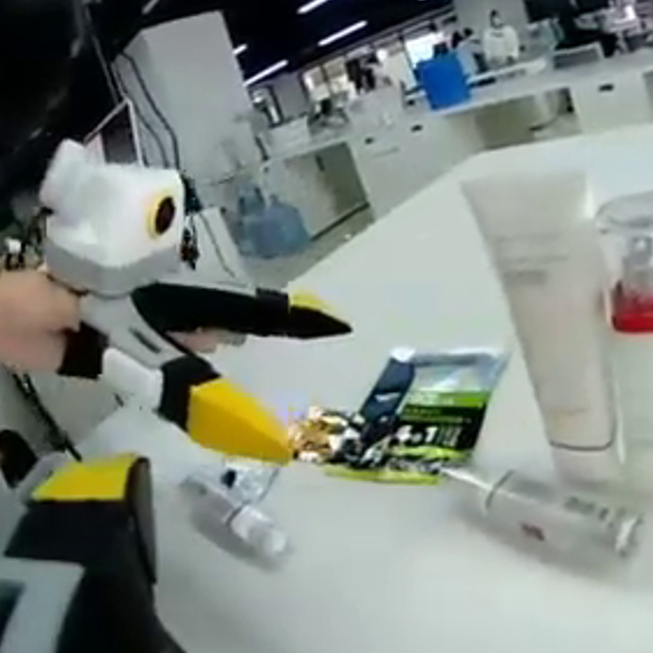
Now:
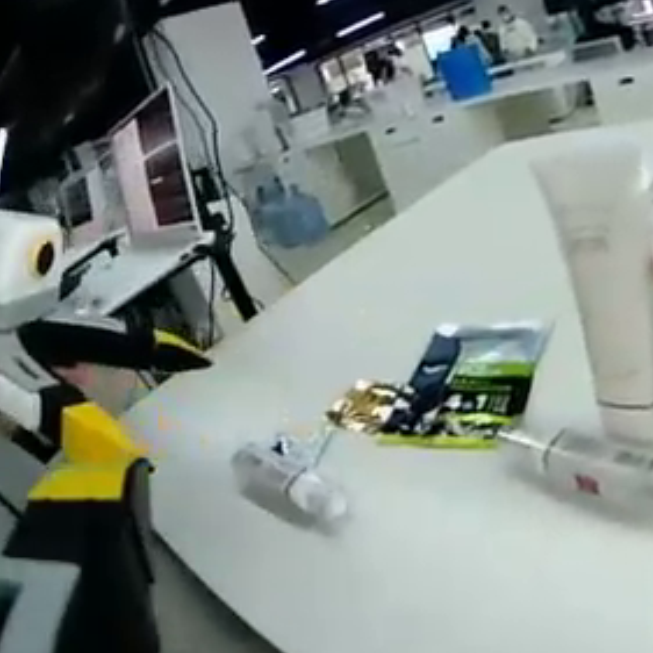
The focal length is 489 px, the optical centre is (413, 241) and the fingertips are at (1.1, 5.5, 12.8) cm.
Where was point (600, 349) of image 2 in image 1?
[545, 389]
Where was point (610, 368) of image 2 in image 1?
[556, 408]
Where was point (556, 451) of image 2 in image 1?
[503, 494]
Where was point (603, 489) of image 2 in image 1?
[549, 537]
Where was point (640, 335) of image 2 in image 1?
[589, 373]
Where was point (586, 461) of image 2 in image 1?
[535, 506]
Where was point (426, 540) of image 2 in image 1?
[366, 581]
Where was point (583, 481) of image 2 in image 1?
[529, 529]
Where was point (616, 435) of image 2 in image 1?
[569, 477]
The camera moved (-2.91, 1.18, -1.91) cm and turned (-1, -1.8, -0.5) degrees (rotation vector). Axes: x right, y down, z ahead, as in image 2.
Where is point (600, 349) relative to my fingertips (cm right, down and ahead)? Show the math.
Same point in image 1: (545, 389)
Lens distortion: too large to triangulate
Estimated depth ≈ 25.6 cm
Right of the camera ≈ 10.5 cm
Down from the camera ≈ 6.1 cm
Offset = (right, down, depth) - fingertips = (10.5, 6.1, 25.6) - (1.1, 5.5, 12.8) = (9.4, 0.6, 12.8) cm
Would closing now pinch that exact spot? no
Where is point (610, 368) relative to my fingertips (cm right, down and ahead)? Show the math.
Same point in image 1: (556, 408)
Lens distortion: too large to triangulate
Estimated depth ≈ 25.7 cm
Right of the camera ≈ 11.2 cm
Down from the camera ≈ 7.3 cm
Offset = (right, down, depth) - fingertips = (11.2, 7.3, 25.7) - (1.1, 5.5, 12.8) = (10.1, 1.8, 12.9) cm
Would closing now pinch that exact spot? no
